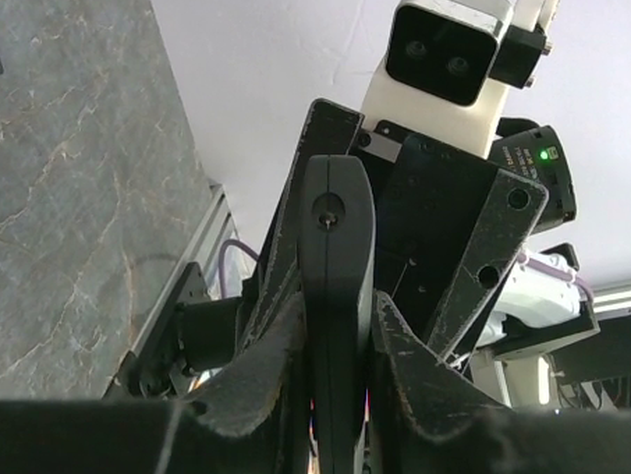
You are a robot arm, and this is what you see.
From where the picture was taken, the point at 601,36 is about 26.2 inches away.
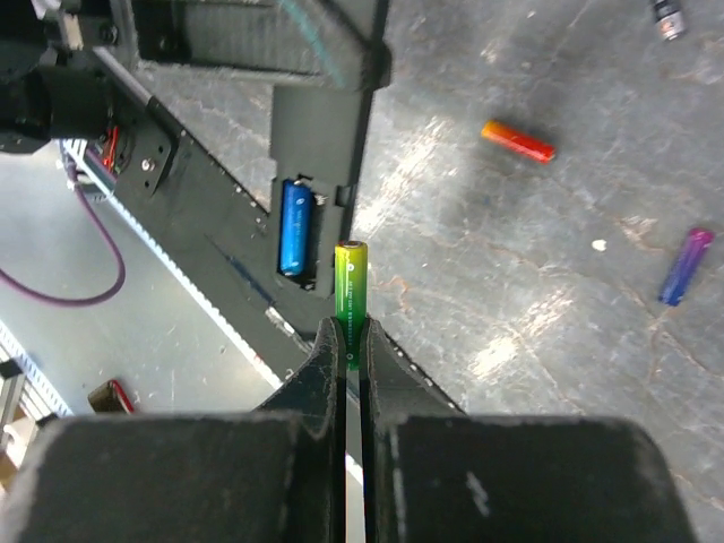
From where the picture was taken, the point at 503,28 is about 9.9 inches away.
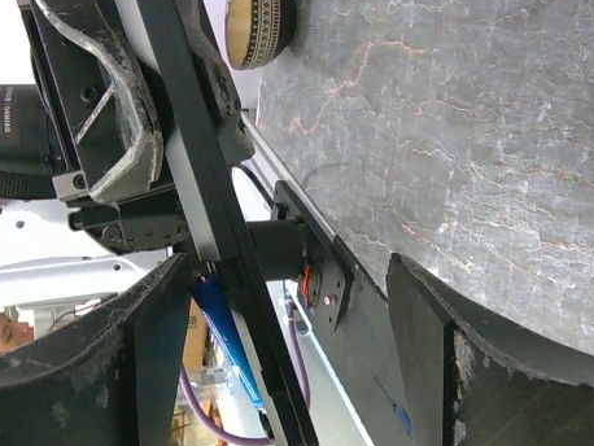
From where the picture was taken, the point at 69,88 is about 7.2 inches away.
